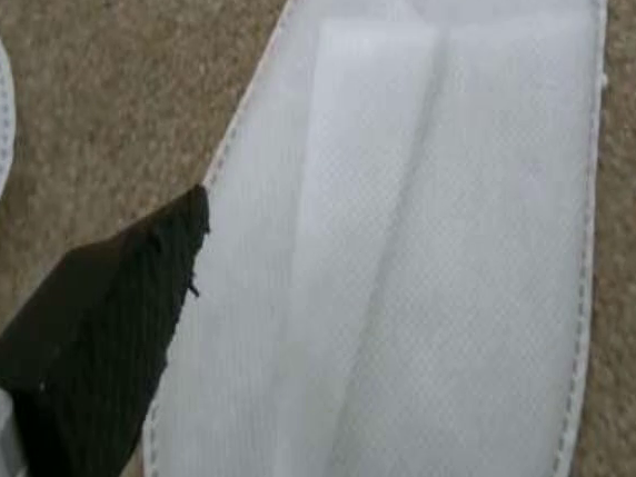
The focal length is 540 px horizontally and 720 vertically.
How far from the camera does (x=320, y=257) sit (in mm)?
157

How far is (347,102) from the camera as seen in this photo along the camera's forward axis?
0.17 meters

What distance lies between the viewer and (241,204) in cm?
16.5

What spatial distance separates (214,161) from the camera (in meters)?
0.17

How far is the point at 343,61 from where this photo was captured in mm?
170

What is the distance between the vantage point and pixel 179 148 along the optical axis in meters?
0.17

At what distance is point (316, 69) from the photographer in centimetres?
17.1

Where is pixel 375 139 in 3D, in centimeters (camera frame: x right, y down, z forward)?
(1.7, -2.2, 16.1)

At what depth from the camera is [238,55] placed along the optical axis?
17.7 centimetres

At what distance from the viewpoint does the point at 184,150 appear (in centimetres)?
17.2
